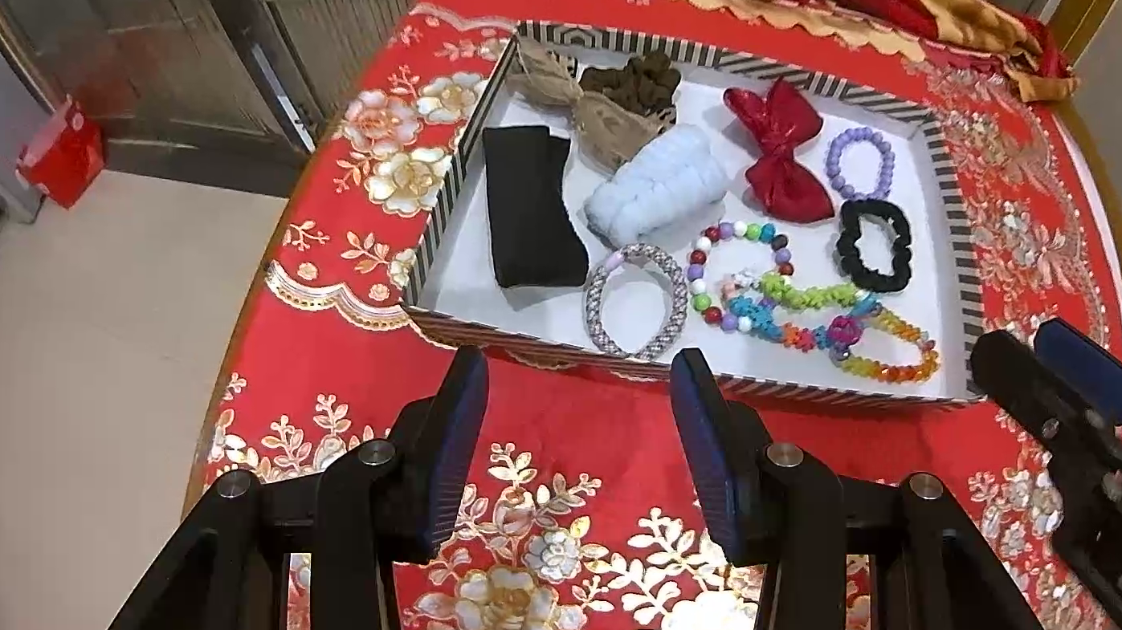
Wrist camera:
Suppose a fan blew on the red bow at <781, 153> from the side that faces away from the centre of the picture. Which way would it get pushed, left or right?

left

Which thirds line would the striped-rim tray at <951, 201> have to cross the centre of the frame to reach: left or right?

left

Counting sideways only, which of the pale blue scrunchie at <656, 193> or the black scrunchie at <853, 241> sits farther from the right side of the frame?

the pale blue scrunchie

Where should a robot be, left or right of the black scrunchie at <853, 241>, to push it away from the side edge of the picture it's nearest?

right

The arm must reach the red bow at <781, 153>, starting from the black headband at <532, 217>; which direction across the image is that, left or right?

right

